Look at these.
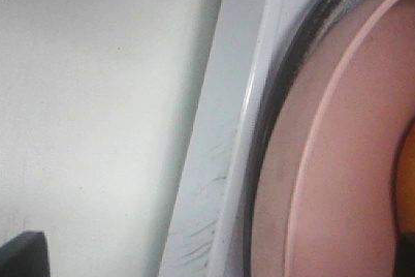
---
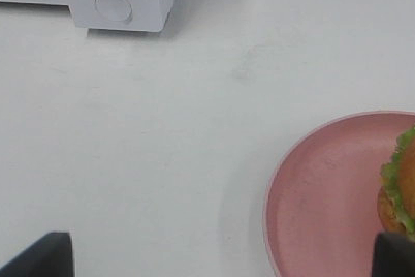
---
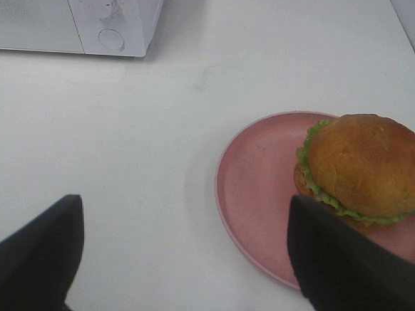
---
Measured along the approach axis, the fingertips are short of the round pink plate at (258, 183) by two hundred forty-three millimetres.
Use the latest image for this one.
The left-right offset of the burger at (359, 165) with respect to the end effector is one hundred fifty-two millimetres right.
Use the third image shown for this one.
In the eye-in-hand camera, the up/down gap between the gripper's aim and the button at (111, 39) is nine millimetres up.
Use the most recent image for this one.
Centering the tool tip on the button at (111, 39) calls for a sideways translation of ninety-eight millimetres left.
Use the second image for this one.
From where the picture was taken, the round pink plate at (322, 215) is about three hundred ninety-five millimetres away.
